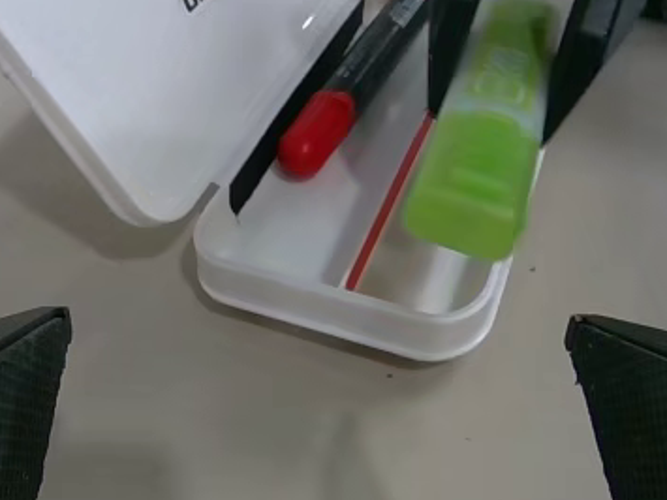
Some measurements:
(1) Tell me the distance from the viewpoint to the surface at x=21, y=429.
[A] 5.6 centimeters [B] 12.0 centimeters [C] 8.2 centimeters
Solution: C
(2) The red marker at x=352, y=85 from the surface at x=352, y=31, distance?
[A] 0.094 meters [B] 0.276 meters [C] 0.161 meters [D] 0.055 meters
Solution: D
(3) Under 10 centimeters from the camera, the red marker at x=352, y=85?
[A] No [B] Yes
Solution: A
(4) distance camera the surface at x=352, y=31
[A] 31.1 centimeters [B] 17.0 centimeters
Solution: A
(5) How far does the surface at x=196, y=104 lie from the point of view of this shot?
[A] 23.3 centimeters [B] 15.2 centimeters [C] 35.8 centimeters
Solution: A
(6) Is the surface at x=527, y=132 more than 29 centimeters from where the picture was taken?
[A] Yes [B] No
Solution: B
